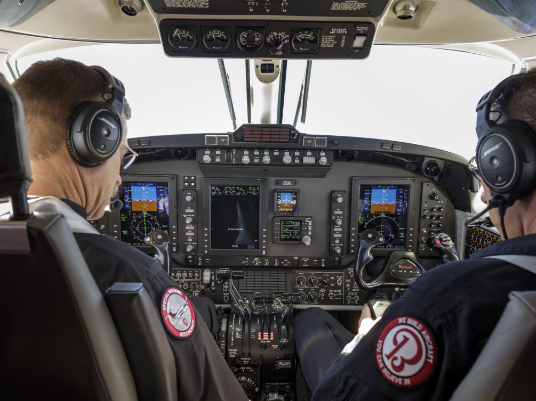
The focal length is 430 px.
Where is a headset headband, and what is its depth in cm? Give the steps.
Position in the image: (487, 105)
Opposite edges: (475, 133), (509, 75)
Apparent size = sqrt((509 - 475)^2 + (133 - 75)^2) = 67 px
True size ≈ 9.0 cm
Depth = focal length * true size / apparent size = 430 * 9.0 / 67 = 57.8 cm
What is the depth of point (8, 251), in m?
0.440
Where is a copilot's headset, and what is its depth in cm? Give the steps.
Position in the image: (506, 154)
Opposite edges: (498, 83), (506, 237)
Apparent size = sqrt((506 - 498)^2 + (237 - 83)^2) = 154 px
True size ≈ 19.0 cm
Depth = focal length * true size / apparent size = 430 * 19.0 / 154 = 53.1 cm
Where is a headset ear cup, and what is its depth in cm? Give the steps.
Position in the image: (71, 136)
Opposite edges: (75, 108), (80, 165)
Apparent size = sqrt((80 - 75)^2 + (165 - 108)^2) = 57 px
True size ≈ 7.9 cm
Depth = focal length * true size / apparent size = 430 * 7.9 / 57 = 59.6 cm
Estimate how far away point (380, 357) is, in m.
0.526
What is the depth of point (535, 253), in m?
0.479
